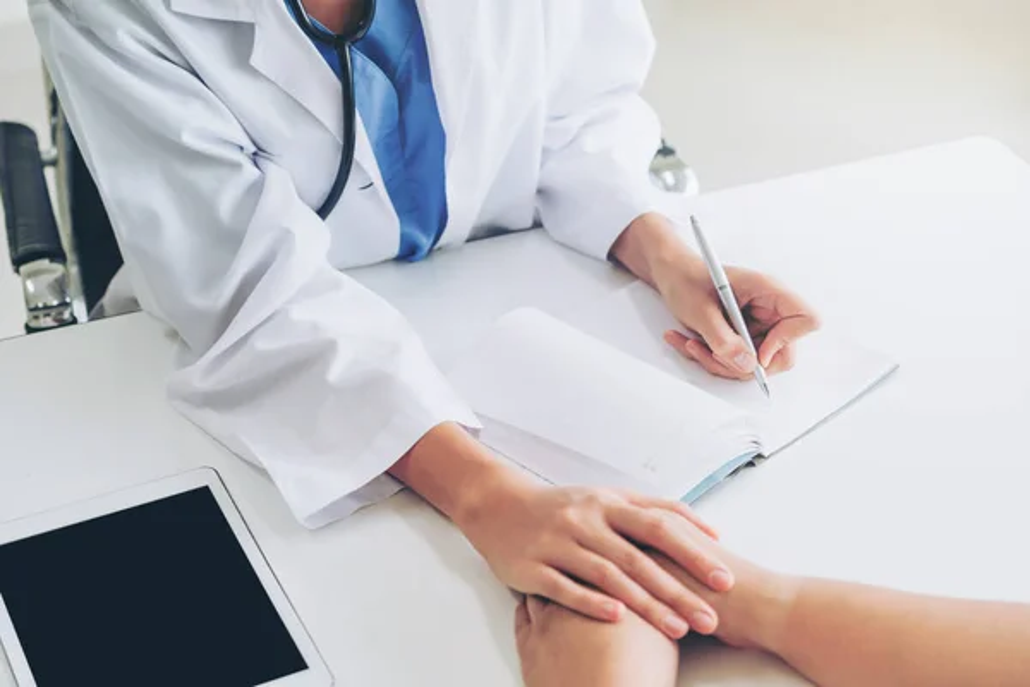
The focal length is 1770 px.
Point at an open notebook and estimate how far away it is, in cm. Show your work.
Location: (641, 399)
Endpoints: (452, 382), (888, 375)
Size in the image = √((888 - 452)² + (382 - 375)²) = 436 px
True size ≈ 26.2 cm
Distance from the camera = focal length × true size / size in the image = 1770 × 26.2 / 436 = 106.4 cm
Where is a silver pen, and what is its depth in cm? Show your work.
Location: (728, 299)
Endpoints: (690, 215), (769, 397)
Size in the image = √((769 - 690)² + (397 - 215)²) = 198 px
True size ≈ 12.7 cm
Distance from the camera = focal length × true size / size in the image = 1770 × 12.7 / 198 = 113.5 cm
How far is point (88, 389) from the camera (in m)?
1.09
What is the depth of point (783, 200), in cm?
131.6
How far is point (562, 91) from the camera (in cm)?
130.8
